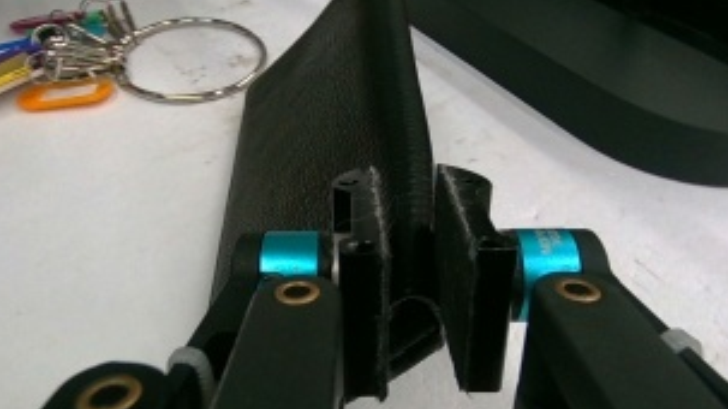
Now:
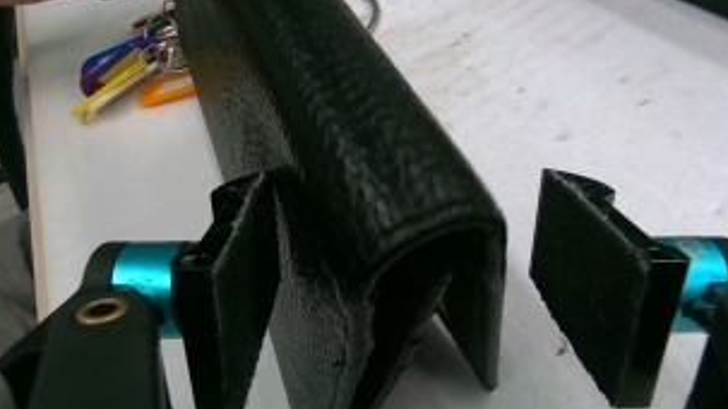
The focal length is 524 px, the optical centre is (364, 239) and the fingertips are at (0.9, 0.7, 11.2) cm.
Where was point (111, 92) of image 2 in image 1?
out of view
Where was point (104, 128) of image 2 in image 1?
out of view
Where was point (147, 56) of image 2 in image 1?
[33, 62]
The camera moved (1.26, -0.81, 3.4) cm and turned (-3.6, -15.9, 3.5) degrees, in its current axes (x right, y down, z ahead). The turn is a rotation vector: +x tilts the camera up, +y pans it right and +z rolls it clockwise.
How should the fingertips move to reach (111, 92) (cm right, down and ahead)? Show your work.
In image 1: out of view, so can't triangulate
Estimated depth ~ 25.8 cm
Right of the camera ~ -12.6 cm
Down from the camera ~ -7.3 cm
From the fingertips = (right, down, depth) - fingertips = (-12.6, -7.3, 25.8) - (0.9, 0.7, 11.2) = (-13.5, -8.0, 14.6) cm
Between the fingers? no
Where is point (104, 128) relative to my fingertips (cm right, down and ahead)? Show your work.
In image 1: out of view, so can't triangulate
Estimated depth ~ 26.2 cm
Right of the camera = (x - centre x) * depth / focal length = (104 - 364) * 26.2 / 524 = -13.0 cm
Down from the camera = (y - centre y) * depth / focal length = (128 - 239) * 26.2 / 524 = -5.5 cm
From the fingertips = (right, down, depth) - fingertips = (-13.0, -5.5, 26.2) - (0.9, 0.7, 11.2) = (-13.9, -6.2, 15.0) cm
Between the fingers? no
